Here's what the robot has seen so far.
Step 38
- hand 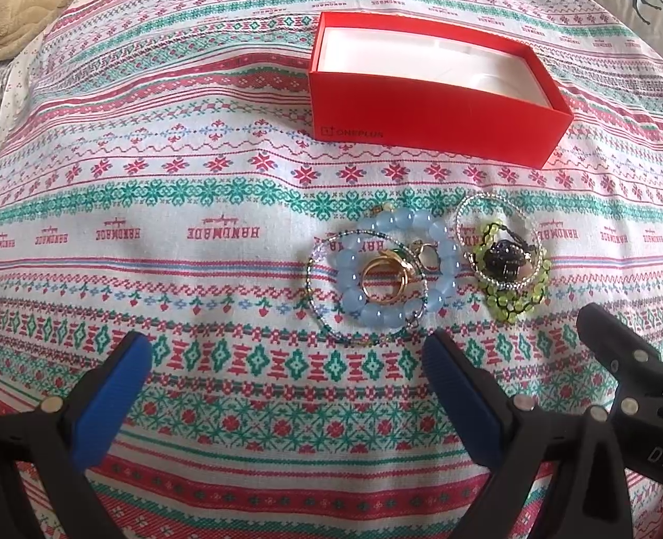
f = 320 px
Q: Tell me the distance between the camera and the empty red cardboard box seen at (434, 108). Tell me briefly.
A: 0.169 meters or so.
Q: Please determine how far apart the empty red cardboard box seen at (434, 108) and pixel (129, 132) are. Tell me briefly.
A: 0.212 meters or so.
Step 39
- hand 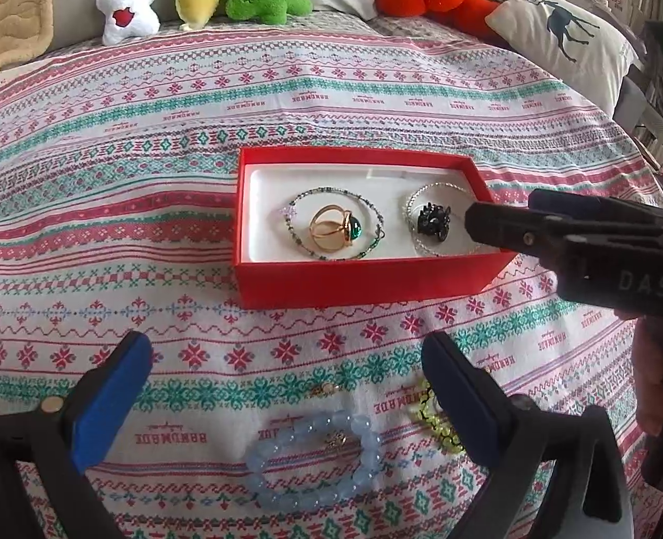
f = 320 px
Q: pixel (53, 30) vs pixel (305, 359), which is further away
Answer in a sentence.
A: I think pixel (53, 30).
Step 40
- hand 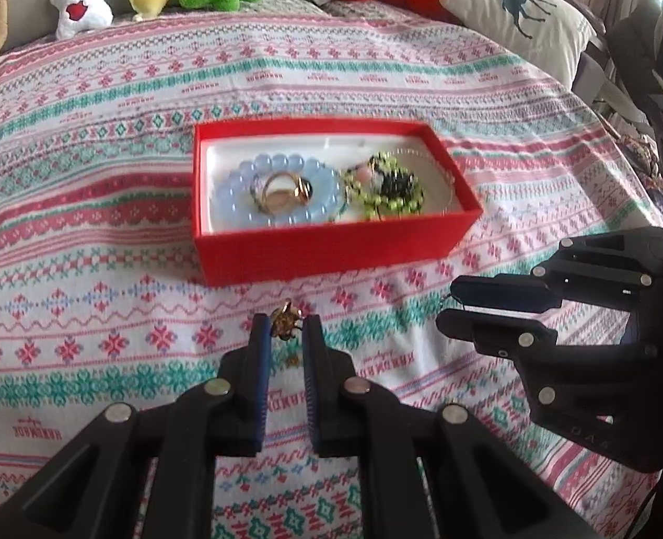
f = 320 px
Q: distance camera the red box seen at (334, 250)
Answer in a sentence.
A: Its depth is about 0.186 meters.
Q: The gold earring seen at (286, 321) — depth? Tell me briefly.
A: Roughly 0.127 meters from the viewpoint.
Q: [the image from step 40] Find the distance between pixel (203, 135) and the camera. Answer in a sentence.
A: I'd say 0.186 meters.
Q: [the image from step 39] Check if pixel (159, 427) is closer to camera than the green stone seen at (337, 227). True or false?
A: true
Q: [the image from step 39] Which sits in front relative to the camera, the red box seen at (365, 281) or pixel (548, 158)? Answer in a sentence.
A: The closer one is the red box seen at (365, 281).
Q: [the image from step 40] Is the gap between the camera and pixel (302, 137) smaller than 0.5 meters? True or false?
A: true
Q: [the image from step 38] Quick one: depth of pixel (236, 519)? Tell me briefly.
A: 0.107 meters.
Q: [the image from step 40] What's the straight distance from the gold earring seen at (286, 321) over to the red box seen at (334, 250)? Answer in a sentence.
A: I get 0.069 meters.
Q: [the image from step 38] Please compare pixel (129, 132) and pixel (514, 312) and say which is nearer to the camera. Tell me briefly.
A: Pixel (514, 312), by the look of it.
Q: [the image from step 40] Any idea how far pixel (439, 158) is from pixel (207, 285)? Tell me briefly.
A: 0.189 meters
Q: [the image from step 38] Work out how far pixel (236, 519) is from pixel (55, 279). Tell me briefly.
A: About 0.182 meters.
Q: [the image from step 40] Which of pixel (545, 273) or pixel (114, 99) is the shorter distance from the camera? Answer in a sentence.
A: Pixel (545, 273) is nearer the lens.
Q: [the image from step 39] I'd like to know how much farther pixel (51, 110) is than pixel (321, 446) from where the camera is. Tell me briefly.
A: by 0.084 meters
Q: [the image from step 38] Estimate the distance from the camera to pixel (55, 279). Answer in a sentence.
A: It's about 0.153 meters away.
